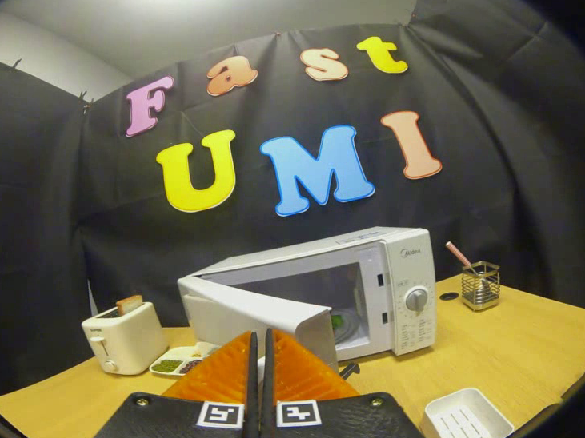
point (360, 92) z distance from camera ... 84.7 centimetres
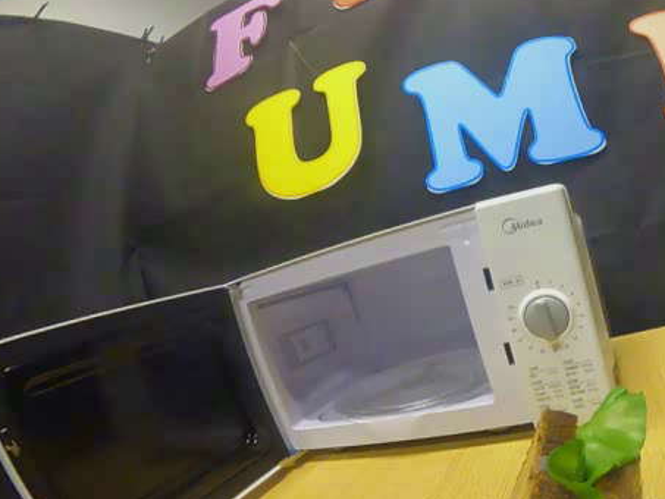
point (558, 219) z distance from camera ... 34.6 centimetres
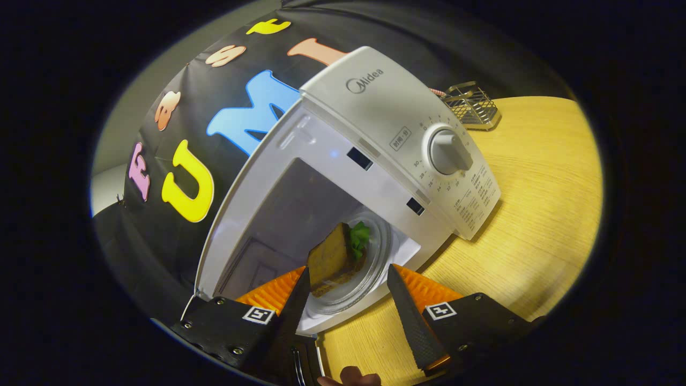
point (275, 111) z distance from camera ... 46.1 centimetres
